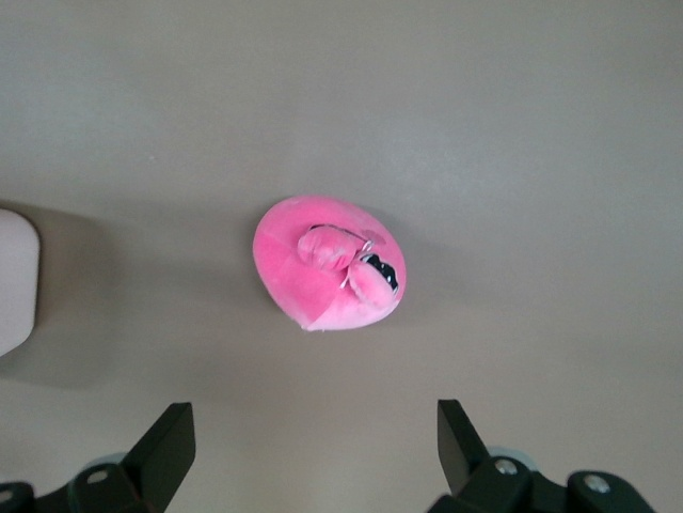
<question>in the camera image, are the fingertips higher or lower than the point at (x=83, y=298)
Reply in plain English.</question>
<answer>In the camera image, the fingertips appear lower than the point at (x=83, y=298).</answer>
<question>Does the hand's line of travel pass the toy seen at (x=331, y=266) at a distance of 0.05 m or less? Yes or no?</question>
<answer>Yes.</answer>
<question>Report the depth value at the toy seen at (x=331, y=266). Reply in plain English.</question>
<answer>Depth: 0.389 m.</answer>
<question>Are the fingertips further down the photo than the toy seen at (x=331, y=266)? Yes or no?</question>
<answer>Yes.</answer>
